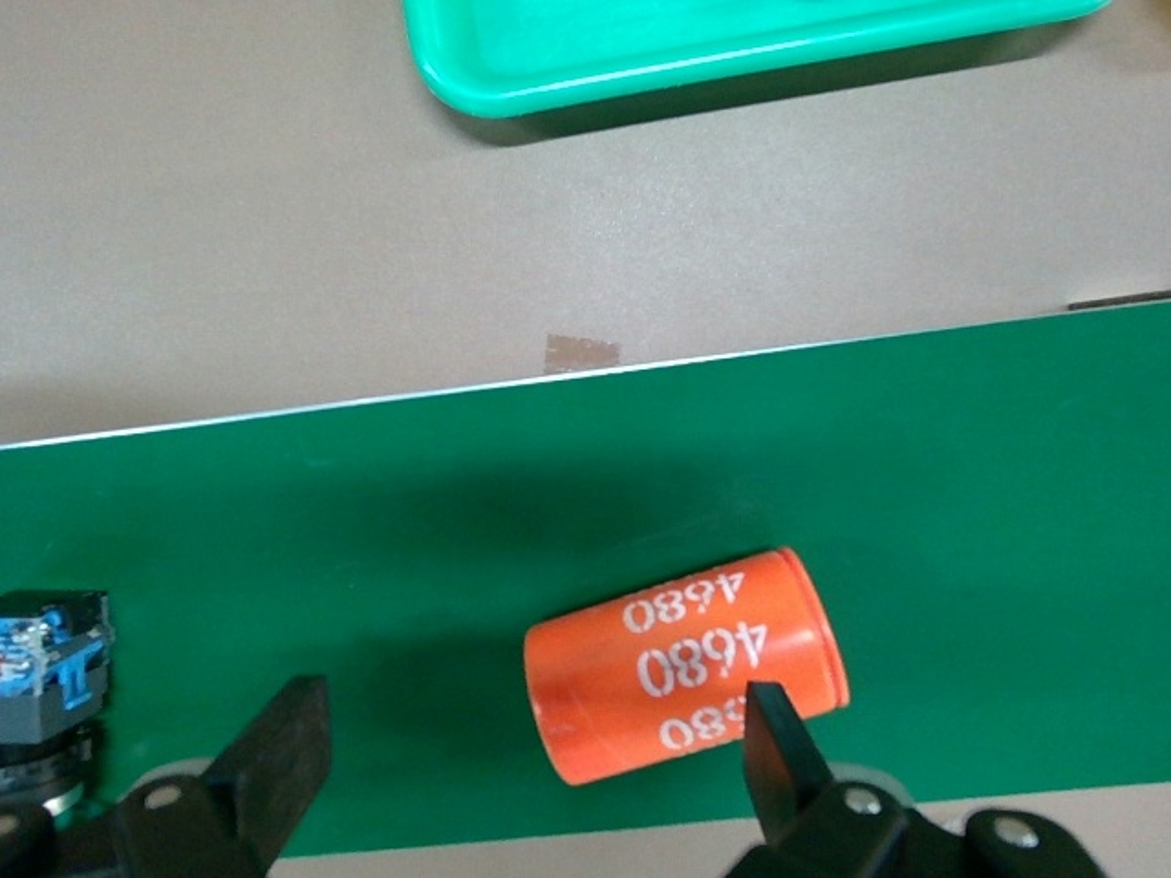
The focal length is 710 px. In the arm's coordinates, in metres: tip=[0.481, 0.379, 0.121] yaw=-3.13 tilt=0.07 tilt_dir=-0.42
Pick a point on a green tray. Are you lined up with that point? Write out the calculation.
Green tray: at (494, 55)
Where the gripper would land: (557, 646)
Error right in the image ≈ -0.029 m
Error up in the image ≈ 0.196 m
Image right, in the arm's axes = (cos(yaw), sin(yaw)) = (cos(-3.13), sin(-3.13)) = (-1.000, -0.012)
Image up, in the arm's axes = (-sin(yaw), cos(yaw)) = (0.012, -1.000)
Move = error right · image right + error up · image up = -0.029 · (-1.000, -0.012) + 0.196 · (0.012, -1.000) = (0.031, -0.196) m
Target = tip + move = (0.481, 0.379) + (0.031, -0.196) = (0.512, 0.183) m
Length of the move = √(0.031² + (-0.196)²) = 0.198 m
Lined up (within 0.02 m)? 0.198 ≥ 0.02, so no
